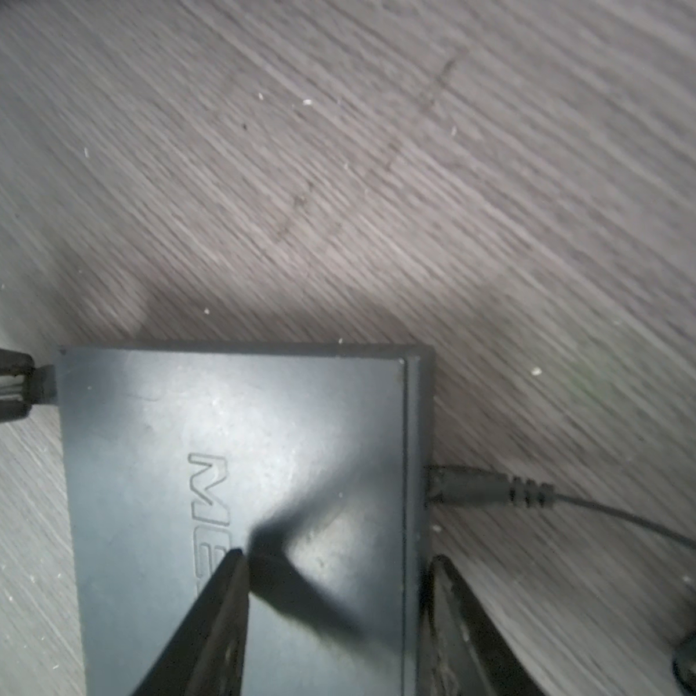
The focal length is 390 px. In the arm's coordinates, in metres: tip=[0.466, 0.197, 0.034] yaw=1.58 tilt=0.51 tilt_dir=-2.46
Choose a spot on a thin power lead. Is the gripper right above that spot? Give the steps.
Thin power lead: pixel (486, 488)
Going straight down, the gripper lands at: (346, 574)
Error right in the picture ~ 0.031 m
Error up in the picture ~ 0.022 m
Picture right, in the arm's axes = (cos(yaw), sin(yaw)) = (cos(1.58), sin(1.58)) = (-0.009, 1.000)
Picture up, in the arm's axes = (-sin(yaw), cos(yaw)) = (-1.000, -0.009)
Move = error right * picture right + error up * picture up = 0.031 * (-0.009, 1.000) + 0.022 * (-1.000, -0.009) = (-0.022, 0.031) m
Target = tip + move = (0.466, 0.197) + (-0.022, 0.031) = (0.444, 0.228) m
Length of the move = sqrt((-0.022)**2 + 0.031**2) = 0.038 m
Lined up (within 0.02 m)? 0.038 >= 0.02, so no
